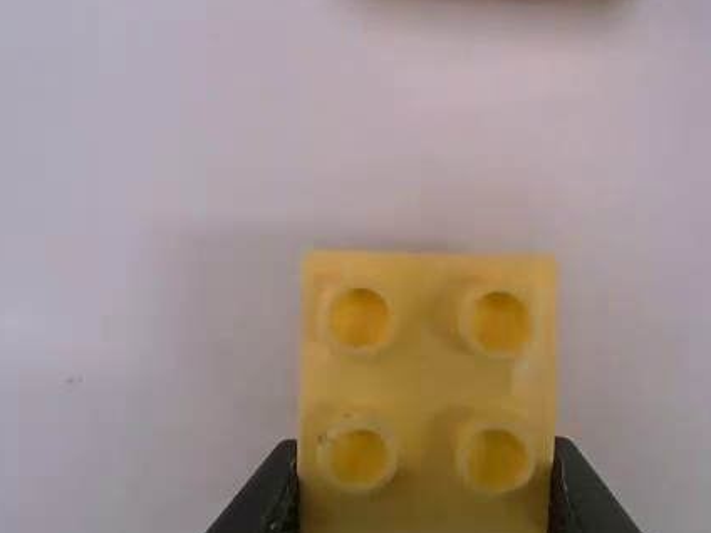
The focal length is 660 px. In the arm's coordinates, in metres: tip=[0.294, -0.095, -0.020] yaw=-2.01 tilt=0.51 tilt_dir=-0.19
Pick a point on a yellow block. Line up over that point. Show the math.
Yellow block: at (428, 413)
Spot straight below the gripper: (411, 478)
Error right in the image ≈ 0.004 m
Error up in the image ≈ 0.013 m
Image right, in the arm's axes = (cos(yaw), sin(yaw)) = (cos(-2.01), sin(-2.01)) = (-0.425, -0.905)
Image up, in the arm's axes = (-sin(yaw), cos(yaw)) = (0.905, -0.425)
Move = error right · image right + error up · image up = 0.004 · (-0.425, -0.905) + 0.013 · (0.905, -0.425) = (0.010, -0.009) m
Goal = tip + move = (0.294, -0.095) + (0.010, -0.009) = (0.304, -0.104) m
Length of the move = √(0.010² + (-0.009)²) = 0.013 m
Lined up before moving (within 0.02 m)? 0.013 < 0.02, so yes
